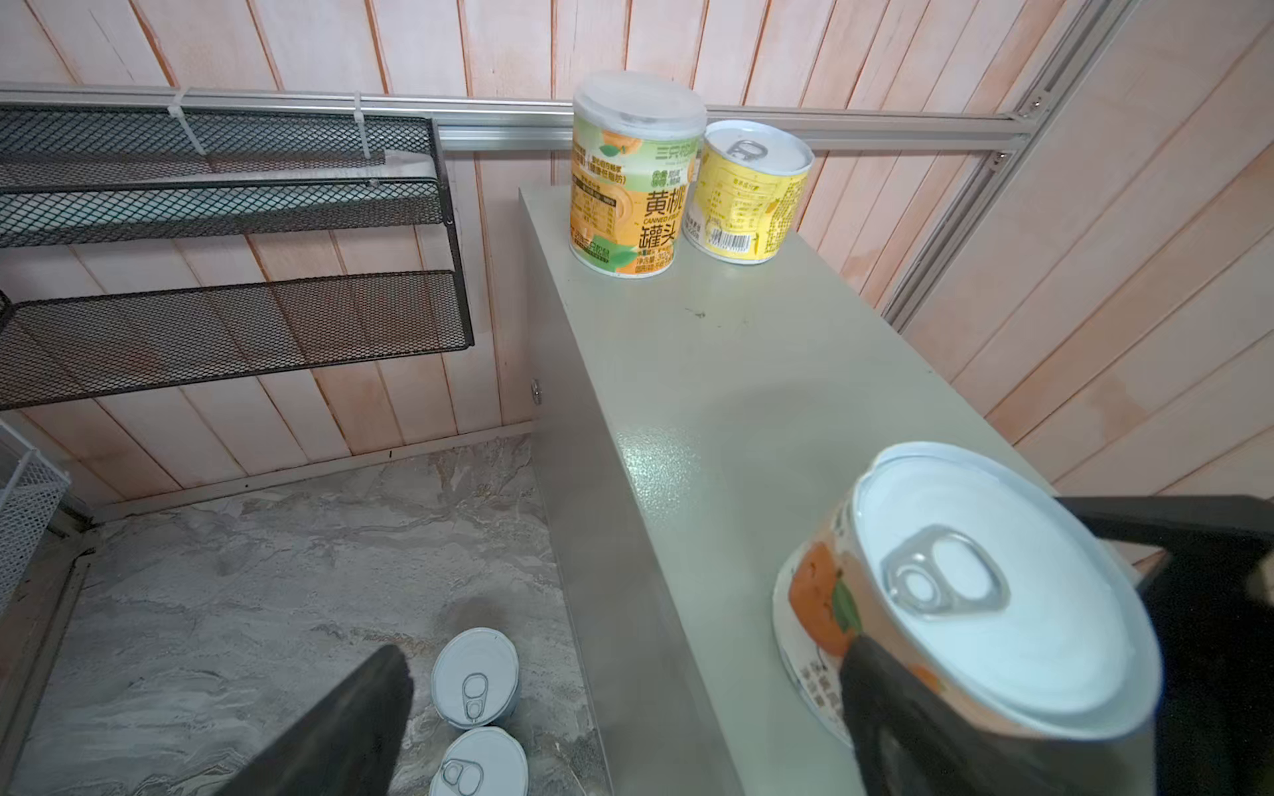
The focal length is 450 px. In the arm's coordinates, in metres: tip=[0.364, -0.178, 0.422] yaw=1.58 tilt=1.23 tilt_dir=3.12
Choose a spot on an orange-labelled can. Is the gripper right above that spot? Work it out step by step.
Orange-labelled can: pixel (979, 605)
Spot straight below the gripper: (600, 732)
Offset right in the image ≈ 0.092 m
Offset up in the image ≈ 0.016 m
Image right, in the arm's axes = (cos(yaw), sin(yaw)) = (cos(1.58), sin(1.58)) = (-0.009, 1.000)
Image up, in the arm's axes = (-sin(yaw), cos(yaw)) = (-1.000, -0.009)
Move = offset right × image right + offset up × image up = 0.092 × (-0.009, 1.000) + 0.016 × (-1.000, -0.009) = (-0.017, 0.092) m
New position = tip + move = (0.364, -0.178) + (-0.017, 0.092) = (0.347, -0.086) m
Length of the move = √((-0.017)² + 0.092²) = 0.094 m
Lined up (within 0.02 m)? 0.094 ≥ 0.02, so no
